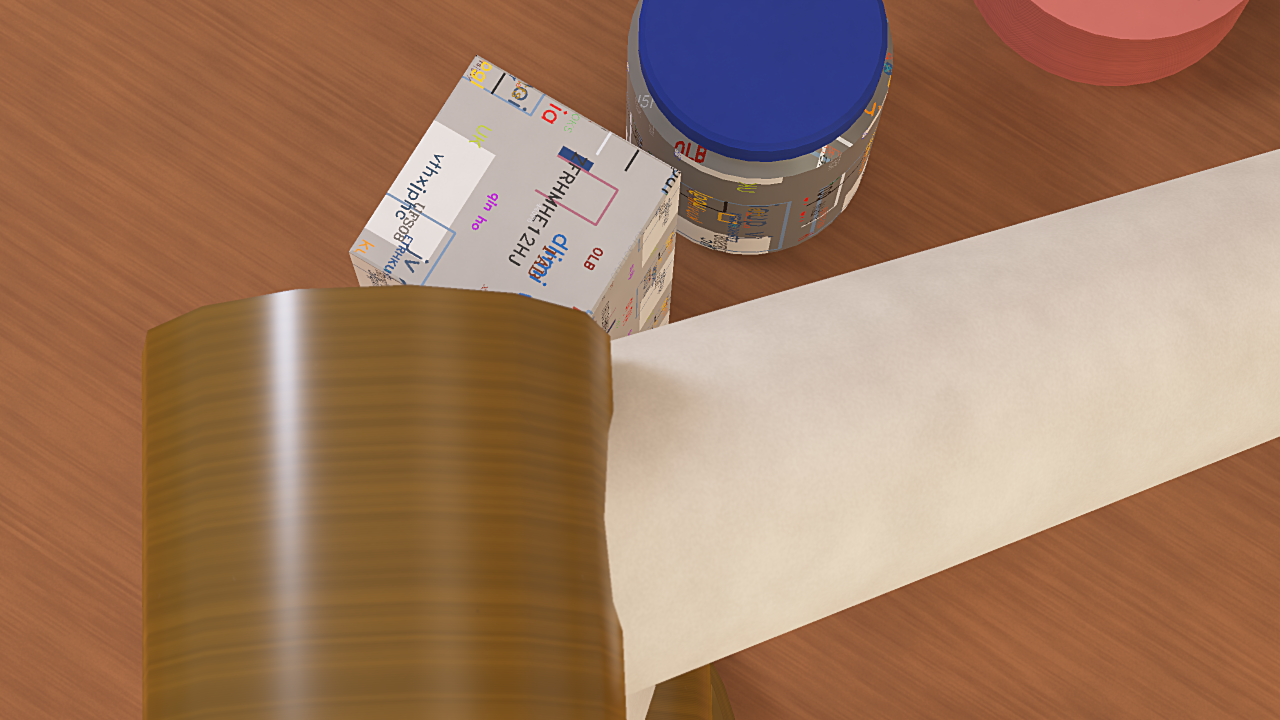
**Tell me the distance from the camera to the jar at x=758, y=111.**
0.881 metres

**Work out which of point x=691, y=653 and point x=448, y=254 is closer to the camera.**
point x=691, y=653

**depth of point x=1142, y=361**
0.676 metres

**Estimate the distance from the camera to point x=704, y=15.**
0.888 metres

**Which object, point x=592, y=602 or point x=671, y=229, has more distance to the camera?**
point x=671, y=229

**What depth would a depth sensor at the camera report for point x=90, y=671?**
0.952 metres

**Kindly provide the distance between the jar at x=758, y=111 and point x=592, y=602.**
0.356 metres

